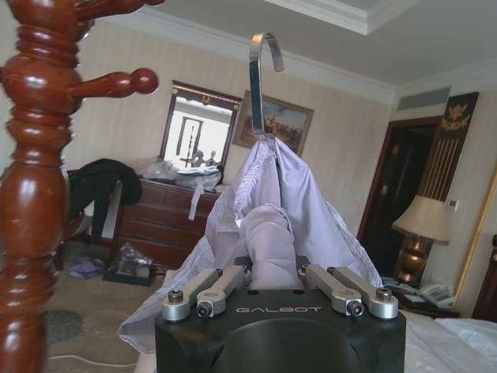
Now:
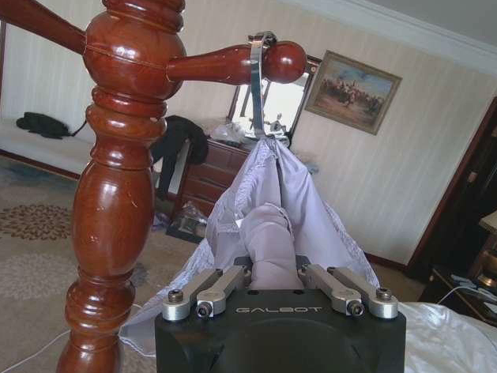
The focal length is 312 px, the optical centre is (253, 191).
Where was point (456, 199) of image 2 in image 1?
[375, 211]
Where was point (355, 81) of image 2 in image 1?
[274, 115]
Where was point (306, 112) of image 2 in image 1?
[234, 146]
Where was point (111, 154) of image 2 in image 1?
[28, 155]
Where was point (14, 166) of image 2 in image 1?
out of view
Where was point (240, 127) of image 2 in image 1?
[172, 165]
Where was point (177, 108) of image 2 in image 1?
[107, 151]
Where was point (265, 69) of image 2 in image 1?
[132, 86]
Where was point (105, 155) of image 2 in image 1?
[24, 156]
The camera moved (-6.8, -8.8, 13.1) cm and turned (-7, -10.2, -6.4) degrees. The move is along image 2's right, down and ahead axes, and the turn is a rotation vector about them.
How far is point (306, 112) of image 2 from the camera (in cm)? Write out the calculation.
Same point in image 1: (234, 146)
Lens distortion: small
Without the rotation = (234, 146) rotated by (7, 10.2, 6.4) degrees = (297, 107)
Shift in x = 297 - 306 = -9 px, too small to triangulate
Depth ≈ 325.4 cm
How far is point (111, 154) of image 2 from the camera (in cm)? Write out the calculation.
Same point in image 1: (28, 155)
Lens distortion: small
Without the rotation = (28, 155) rotated by (7, 10.2, 6.4) degrees = (106, 101)
Shift in y = 101 - 154 = -53 px
Pixels from centre = 101 - 191 = -90 px
Depth = (focal length * move down - pixels from centre * move ahead) / shift = (312 * (-8.8) - (-90) * 13.1) / (-53) = (-2745.6 - (-1179)) / (-53) = -1566.6 / (-53) = 29.6 cm
